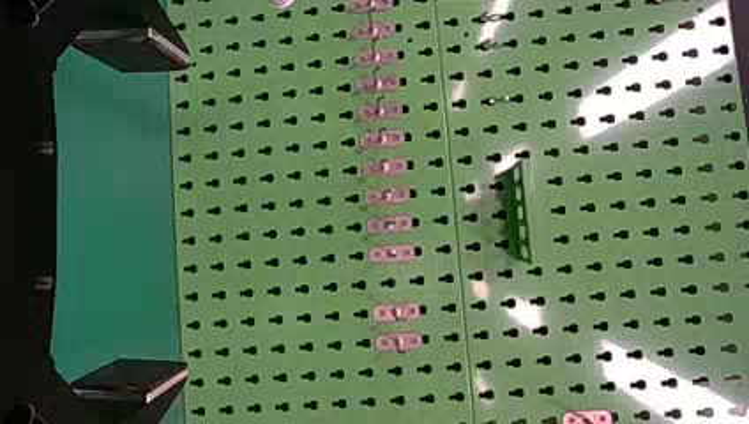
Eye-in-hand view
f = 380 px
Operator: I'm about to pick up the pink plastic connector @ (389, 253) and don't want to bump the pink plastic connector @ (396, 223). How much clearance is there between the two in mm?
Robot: 24
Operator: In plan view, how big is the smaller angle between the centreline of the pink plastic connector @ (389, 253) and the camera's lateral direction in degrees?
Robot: 0
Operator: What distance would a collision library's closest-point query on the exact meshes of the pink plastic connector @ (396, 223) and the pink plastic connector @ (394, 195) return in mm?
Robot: 24
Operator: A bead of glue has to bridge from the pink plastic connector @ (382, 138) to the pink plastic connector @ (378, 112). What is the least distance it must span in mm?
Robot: 20
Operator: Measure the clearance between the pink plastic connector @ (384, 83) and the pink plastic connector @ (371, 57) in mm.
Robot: 20
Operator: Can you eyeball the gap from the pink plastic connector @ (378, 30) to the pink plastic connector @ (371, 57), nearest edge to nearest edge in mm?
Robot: 22
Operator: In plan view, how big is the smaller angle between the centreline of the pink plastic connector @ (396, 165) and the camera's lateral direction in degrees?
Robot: 0
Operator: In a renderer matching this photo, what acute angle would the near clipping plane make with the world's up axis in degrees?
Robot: 85
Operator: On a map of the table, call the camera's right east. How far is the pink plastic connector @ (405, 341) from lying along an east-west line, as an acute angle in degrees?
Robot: 5
